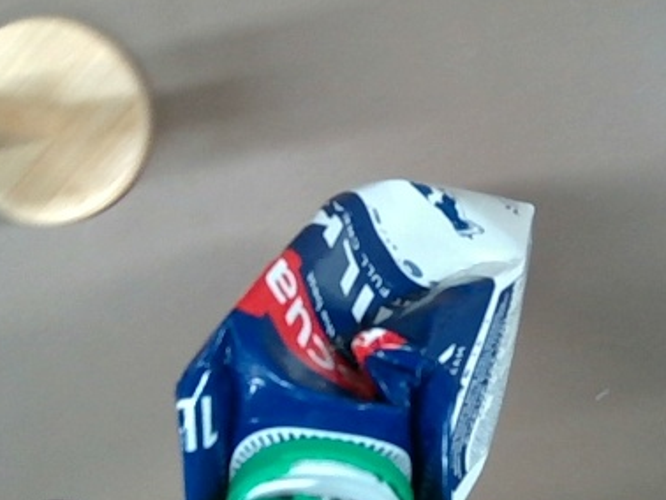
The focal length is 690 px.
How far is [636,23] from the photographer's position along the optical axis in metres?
0.398

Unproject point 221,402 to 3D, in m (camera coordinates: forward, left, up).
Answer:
(0.112, 0.018, -0.025)

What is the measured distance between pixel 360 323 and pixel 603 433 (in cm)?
35.6

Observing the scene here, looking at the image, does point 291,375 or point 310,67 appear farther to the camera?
point 310,67

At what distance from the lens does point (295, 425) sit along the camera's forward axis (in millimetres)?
109

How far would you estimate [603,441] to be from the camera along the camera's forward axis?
0.423 m

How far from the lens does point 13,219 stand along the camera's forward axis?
1.490ft

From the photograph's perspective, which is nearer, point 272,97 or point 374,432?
point 374,432

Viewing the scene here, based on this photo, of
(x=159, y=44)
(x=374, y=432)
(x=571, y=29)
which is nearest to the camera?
(x=374, y=432)

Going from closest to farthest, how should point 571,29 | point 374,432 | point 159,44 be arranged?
point 374,432 < point 571,29 < point 159,44

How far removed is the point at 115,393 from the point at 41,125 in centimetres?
17.4

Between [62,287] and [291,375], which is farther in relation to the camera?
[62,287]

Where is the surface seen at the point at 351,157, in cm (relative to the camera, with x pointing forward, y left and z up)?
(42.5, -1.2, 5.8)

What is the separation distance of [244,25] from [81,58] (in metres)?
0.101

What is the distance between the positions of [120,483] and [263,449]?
0.396m

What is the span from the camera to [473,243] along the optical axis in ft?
0.433

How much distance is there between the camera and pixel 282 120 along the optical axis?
1.404ft

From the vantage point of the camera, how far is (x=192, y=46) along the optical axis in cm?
43.0

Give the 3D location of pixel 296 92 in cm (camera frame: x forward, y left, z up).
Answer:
(42.5, 2.2, 9.8)

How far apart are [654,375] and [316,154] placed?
255 mm

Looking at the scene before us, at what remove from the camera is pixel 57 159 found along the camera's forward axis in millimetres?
437

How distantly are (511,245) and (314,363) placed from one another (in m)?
0.046

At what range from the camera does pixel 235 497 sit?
0.105m
